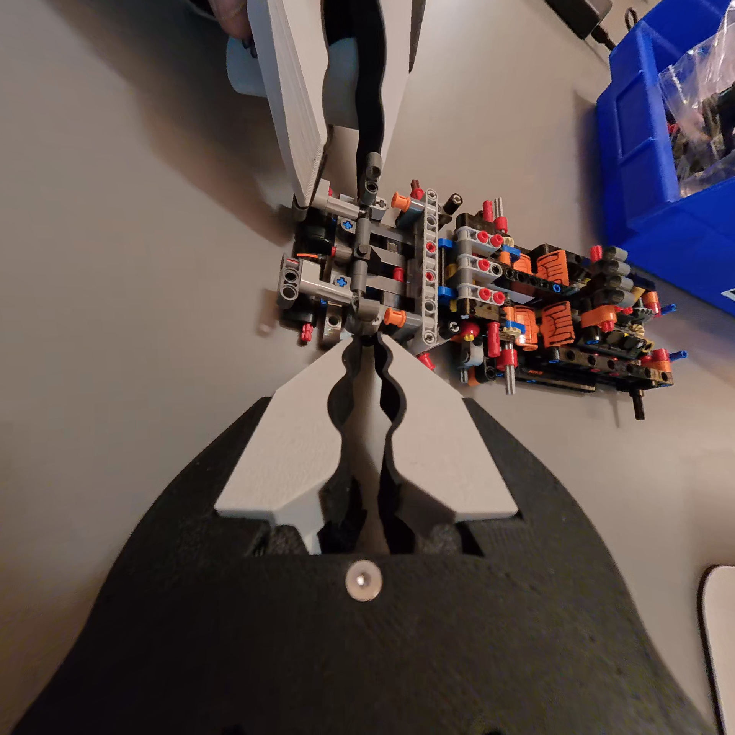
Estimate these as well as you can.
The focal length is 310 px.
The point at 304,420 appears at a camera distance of 0.086 m.
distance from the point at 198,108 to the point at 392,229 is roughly 0.117 m
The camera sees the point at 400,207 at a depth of 0.157 m.
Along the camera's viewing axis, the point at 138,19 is 0.160 m out.
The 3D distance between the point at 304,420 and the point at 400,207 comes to 0.124 m.
